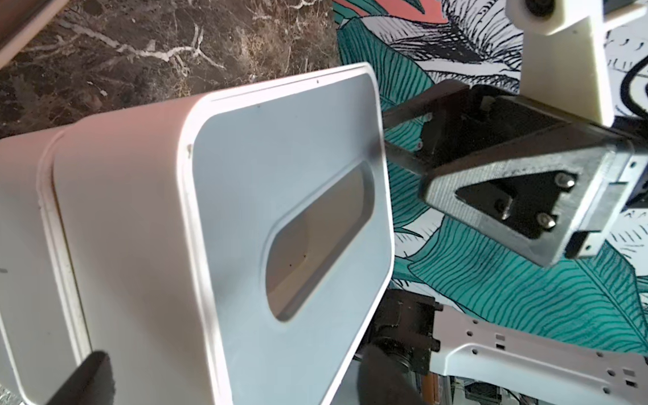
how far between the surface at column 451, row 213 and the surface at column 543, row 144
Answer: 2.0 inches
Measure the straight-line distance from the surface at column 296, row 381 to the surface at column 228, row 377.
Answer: 1.7 inches
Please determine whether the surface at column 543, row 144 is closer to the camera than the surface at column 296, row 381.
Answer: no
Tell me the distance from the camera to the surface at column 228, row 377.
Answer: 4.1 inches
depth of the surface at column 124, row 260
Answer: 3.9 inches
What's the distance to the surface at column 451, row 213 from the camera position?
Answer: 8.5 inches
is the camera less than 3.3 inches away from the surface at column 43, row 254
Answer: no
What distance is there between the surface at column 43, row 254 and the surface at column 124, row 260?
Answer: 1.7 inches
